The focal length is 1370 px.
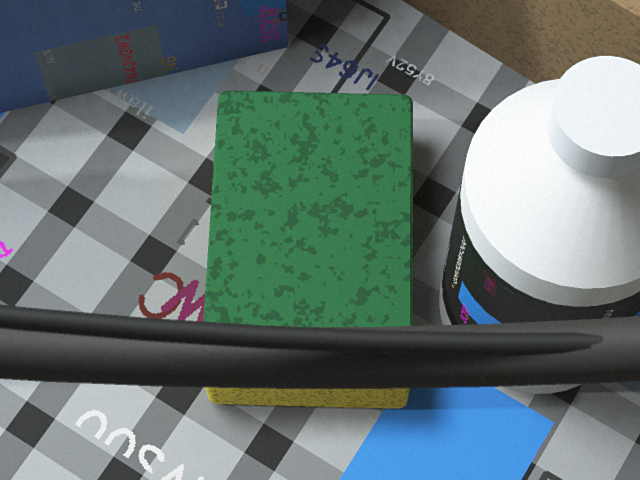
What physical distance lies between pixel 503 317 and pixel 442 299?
5.8 cm

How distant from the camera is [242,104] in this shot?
49.2 centimetres

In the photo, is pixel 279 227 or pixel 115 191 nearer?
pixel 279 227

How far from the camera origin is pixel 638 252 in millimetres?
386

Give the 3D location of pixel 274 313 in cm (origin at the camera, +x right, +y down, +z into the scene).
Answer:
(-1.5, 2.5, 46.0)

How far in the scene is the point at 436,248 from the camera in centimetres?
50.6

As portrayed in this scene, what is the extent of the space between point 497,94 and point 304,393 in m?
0.147

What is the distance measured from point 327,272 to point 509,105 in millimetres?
95

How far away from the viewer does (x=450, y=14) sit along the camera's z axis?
533 mm

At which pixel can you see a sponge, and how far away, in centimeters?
(311,223), 47.3 centimeters

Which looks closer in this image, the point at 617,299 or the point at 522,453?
the point at 617,299

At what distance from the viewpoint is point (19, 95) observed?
0.521 metres

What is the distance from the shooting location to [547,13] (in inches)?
19.29

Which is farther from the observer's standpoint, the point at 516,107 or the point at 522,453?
the point at 522,453

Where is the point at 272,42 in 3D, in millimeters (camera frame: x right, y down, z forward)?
(-18, -77, 533)

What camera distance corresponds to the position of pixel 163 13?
1.627 ft

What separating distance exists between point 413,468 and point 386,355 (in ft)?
0.915

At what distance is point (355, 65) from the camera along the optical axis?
0.537m
